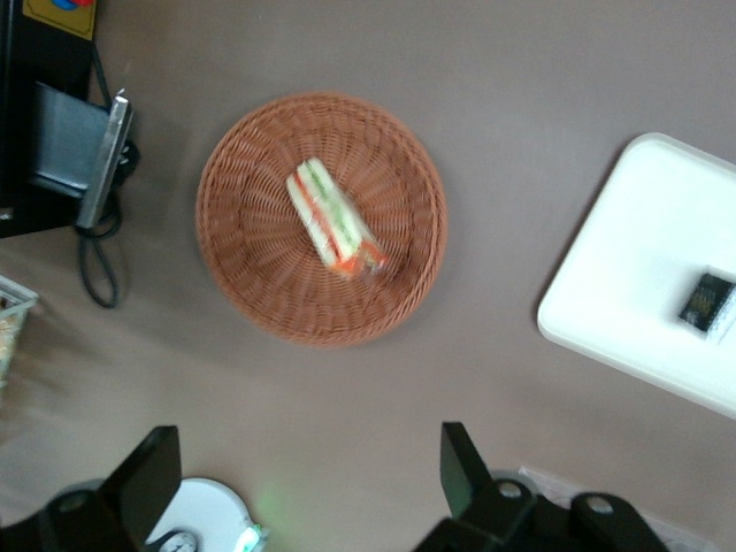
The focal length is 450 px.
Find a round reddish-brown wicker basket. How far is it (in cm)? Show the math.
Position in the image: (247, 286)
Endpoints: (265, 104), (379, 333)
Size in the image = sqrt((379 - 265)^2 + (333 - 104)^2) = 256 px
True size: about 29.2 cm
Depth = focal length * true size / size in the image = 450 * 29.2 / 256 = 51.3 cm
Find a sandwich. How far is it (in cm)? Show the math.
Position in the image: (332, 219)
Endpoints: (310, 236), (352, 208)
Size in the image = sqrt((352 - 310)^2 + (236 - 208)^2) = 50 px
True size: about 5.4 cm
Depth = focal length * true size / size in the image = 450 * 5.4 / 50 = 48.6 cm
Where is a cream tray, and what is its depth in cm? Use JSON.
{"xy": [628, 299], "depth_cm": 56.4}
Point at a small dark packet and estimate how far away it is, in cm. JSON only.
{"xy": [707, 304], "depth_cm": 52.8}
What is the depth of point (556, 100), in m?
0.512
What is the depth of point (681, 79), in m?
0.498
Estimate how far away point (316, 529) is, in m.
0.691
